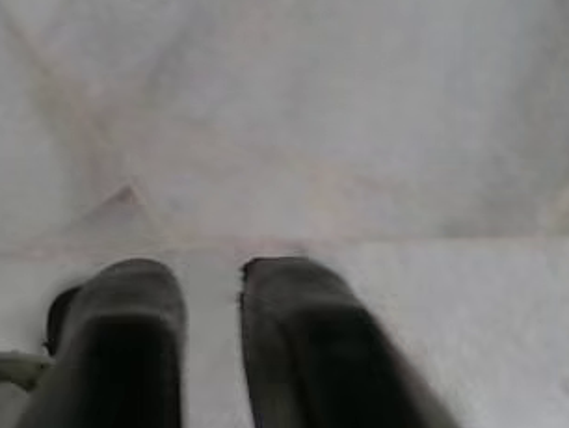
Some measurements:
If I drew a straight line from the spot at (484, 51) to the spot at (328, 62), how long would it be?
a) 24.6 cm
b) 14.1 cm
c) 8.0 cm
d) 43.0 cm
b
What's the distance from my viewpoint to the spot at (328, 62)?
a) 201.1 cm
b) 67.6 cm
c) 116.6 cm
b
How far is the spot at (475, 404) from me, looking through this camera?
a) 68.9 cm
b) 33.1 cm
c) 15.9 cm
a
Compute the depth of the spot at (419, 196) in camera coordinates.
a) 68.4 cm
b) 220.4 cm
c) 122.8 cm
a
